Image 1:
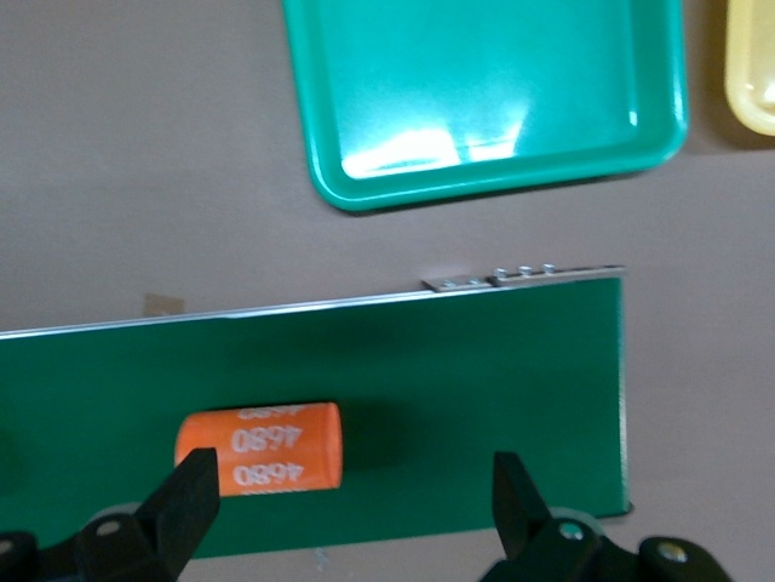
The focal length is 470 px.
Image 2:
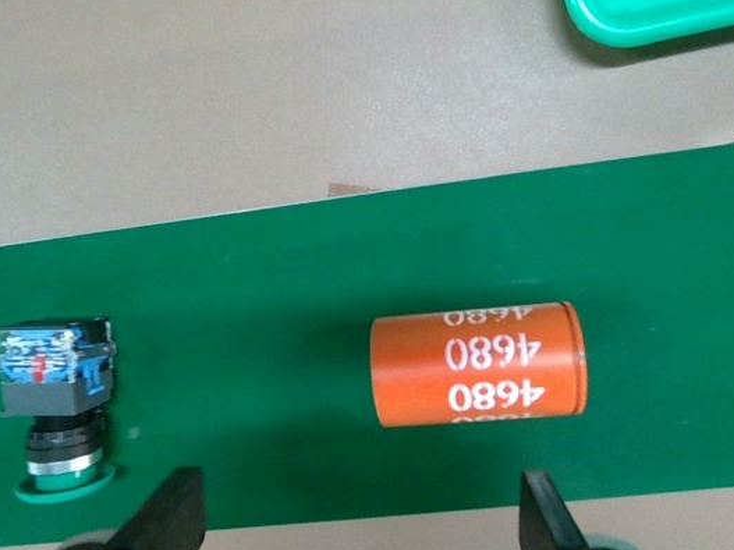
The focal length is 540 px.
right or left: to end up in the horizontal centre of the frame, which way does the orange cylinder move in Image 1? right
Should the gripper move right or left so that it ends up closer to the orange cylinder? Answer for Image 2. right
